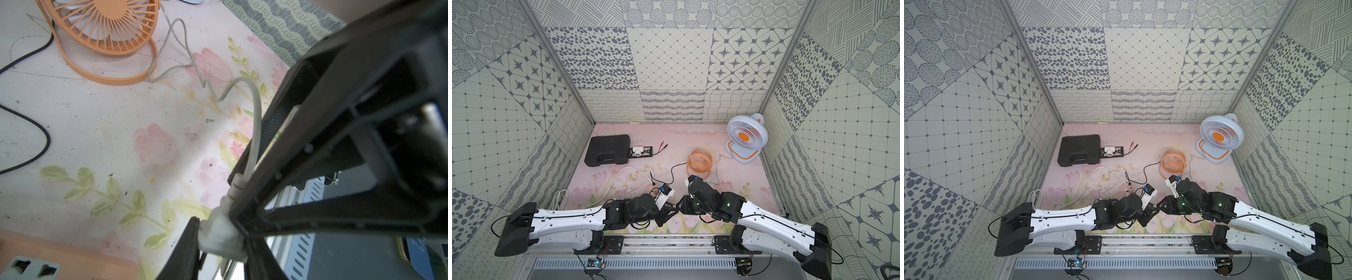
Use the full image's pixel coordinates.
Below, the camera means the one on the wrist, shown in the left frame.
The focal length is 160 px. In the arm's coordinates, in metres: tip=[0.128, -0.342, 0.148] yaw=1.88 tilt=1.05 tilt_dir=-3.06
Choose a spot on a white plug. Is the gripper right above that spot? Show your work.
White plug: pixel (219, 236)
Where the gripper would land: (221, 225)
Error right in the image ≈ -0.008 m
Error up in the image ≈ -0.006 m
Image right, in the arm's axes = (cos(yaw), sin(yaw)) = (cos(1.88), sin(1.88)) = (-0.304, 0.953)
Image up, in the arm's axes = (-sin(yaw), cos(yaw)) = (-0.953, -0.304)
Move = error right × image right + error up × image up = -0.008 × (-0.304, 0.953) + (-0.006) × (-0.953, -0.304) = (0.008, -0.006) m
New position = tip + move = (0.128, -0.342) + (0.008, -0.006) = (0.136, -0.348) m
Distance to move = √(0.008² + (-0.006)²) = 0.010 m
Lined up (within 0.02 m)? 0.010 < 0.02, so yes
